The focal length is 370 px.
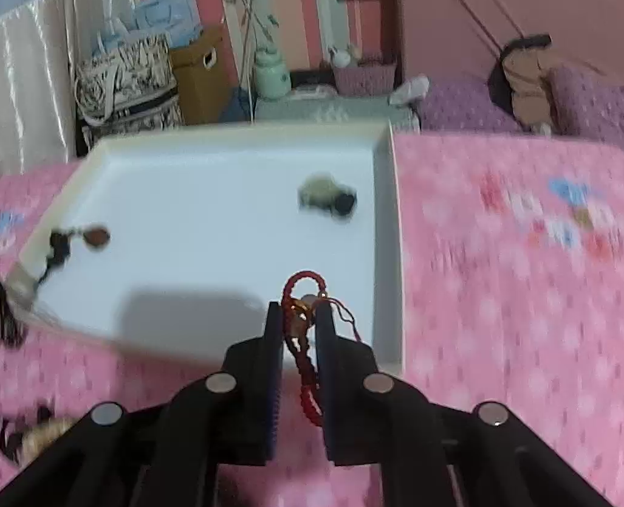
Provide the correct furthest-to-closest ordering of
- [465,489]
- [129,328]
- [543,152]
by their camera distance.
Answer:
[543,152], [129,328], [465,489]

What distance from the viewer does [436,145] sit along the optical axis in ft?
1.22

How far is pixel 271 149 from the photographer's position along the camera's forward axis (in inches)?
15.26

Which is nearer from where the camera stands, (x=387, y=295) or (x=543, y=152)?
(x=387, y=295)

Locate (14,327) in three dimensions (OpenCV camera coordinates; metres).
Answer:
(-0.255, 0.073, 0.244)

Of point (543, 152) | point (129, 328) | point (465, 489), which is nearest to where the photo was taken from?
point (465, 489)

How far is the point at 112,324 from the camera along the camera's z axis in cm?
27.4

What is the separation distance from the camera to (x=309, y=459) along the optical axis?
0.20 m

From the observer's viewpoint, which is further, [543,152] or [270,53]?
[270,53]

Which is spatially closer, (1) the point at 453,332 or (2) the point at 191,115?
(1) the point at 453,332

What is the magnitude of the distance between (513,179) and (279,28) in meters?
1.01

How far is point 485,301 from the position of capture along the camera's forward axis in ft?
0.82

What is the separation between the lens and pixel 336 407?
0.07 metres

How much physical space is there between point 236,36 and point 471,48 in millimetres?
753

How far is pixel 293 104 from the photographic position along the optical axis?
112.0 cm

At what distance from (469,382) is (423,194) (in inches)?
6.77

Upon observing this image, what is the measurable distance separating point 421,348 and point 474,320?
43 millimetres

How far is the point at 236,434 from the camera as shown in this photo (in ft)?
0.22

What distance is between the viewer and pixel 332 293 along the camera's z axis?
27.7cm

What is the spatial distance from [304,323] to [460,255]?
194 millimetres

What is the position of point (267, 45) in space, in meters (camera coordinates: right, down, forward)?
(-0.140, -0.666, 1.068)

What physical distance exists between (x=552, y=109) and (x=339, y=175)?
2.682 feet

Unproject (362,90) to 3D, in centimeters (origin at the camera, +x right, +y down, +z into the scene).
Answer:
(16.2, -50.6, 108.4)
